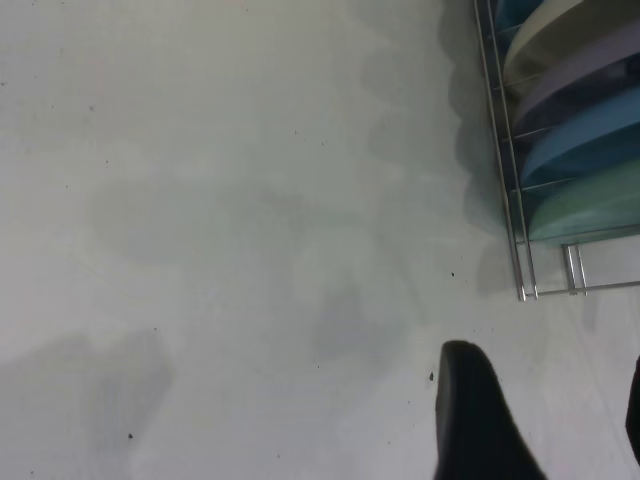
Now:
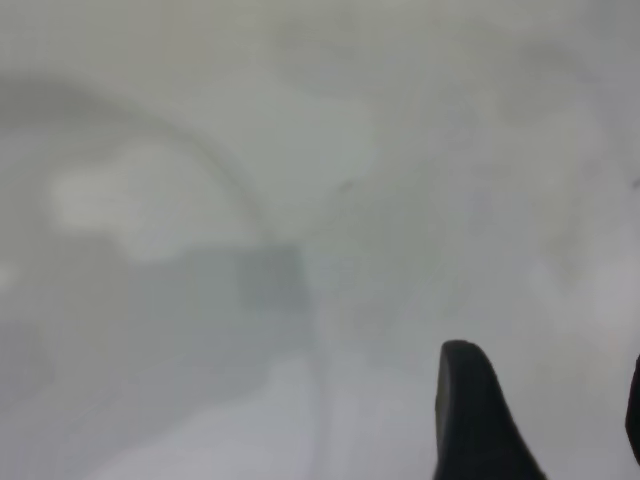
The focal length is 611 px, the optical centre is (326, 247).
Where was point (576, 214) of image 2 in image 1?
[371, 417]
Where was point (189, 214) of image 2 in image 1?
out of view
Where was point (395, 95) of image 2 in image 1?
[174, 324]
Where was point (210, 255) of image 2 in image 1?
out of view
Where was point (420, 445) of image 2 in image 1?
out of view
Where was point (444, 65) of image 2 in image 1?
[225, 288]
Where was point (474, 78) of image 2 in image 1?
[257, 297]
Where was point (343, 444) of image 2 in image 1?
out of view
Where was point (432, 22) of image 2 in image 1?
[210, 247]
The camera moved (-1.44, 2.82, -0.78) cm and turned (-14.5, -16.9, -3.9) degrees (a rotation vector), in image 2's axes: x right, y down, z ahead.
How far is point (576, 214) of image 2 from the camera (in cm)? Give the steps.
Match in image 1: (371, 417)
Lens distortion: small
Corrected for the turn = (371, 417) rotated by (14.5, 16.9, 3.9) degrees = (550, 272)
Disparity in y = 272 - 214 = 58 px
Pixels from centre = 272 - 247 = 25 px
Depth = (focal length · move down - pixels from centre · move ahead) / disparity = (611 · 2.82 - 25 · (-0.78)) / 58 = (1723.02 - (-19.5)) / 58 = 1742.52 / 58 = 30.0 cm
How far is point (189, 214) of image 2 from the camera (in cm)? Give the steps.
Match in image 1: out of view, so can't triangulate
Depth by eye ≈ 20.8 cm
